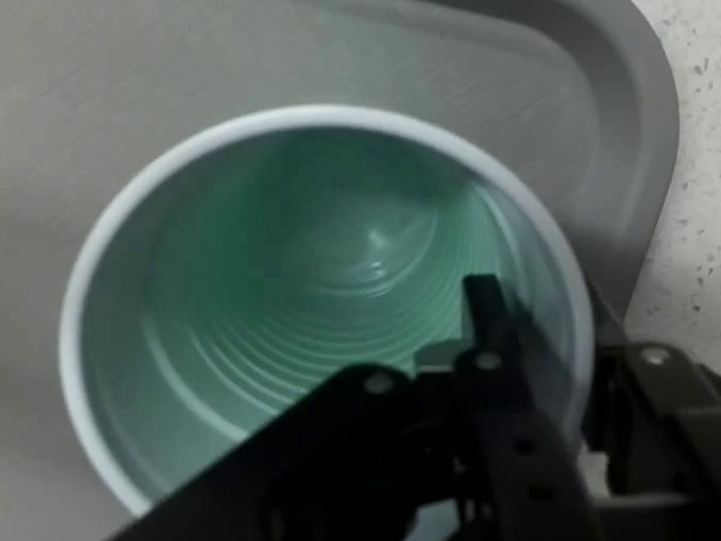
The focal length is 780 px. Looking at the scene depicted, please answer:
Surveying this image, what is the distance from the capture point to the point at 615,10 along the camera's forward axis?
232 millimetres

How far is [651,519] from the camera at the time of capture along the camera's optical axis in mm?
93

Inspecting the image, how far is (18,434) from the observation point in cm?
28.4

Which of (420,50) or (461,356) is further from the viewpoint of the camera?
(420,50)

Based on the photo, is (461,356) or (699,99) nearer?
(461,356)

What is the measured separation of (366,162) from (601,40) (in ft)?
0.275

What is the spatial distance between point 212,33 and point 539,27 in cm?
10.1

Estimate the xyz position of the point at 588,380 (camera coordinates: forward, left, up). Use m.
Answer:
(0.141, -0.042, -0.020)

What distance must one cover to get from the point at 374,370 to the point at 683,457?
0.047 m

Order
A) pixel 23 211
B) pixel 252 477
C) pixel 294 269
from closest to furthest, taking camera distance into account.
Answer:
pixel 252 477 < pixel 294 269 < pixel 23 211

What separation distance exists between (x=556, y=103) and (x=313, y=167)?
0.273 ft

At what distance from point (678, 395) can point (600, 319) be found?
0.033 meters

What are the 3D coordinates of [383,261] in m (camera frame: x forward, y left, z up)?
(0.236, -0.007, 0.003)

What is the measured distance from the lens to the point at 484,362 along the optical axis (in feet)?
0.418

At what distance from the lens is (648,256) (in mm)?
266

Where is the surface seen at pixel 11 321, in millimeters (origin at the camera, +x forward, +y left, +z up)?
(270, 119, -17)

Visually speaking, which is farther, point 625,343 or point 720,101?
point 720,101

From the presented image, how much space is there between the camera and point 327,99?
0.247m

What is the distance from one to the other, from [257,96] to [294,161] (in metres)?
0.036

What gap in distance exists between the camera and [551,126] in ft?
0.819

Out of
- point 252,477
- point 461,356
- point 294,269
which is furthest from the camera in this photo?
point 294,269

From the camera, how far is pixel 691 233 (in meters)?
0.264

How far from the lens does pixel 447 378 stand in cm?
13.1
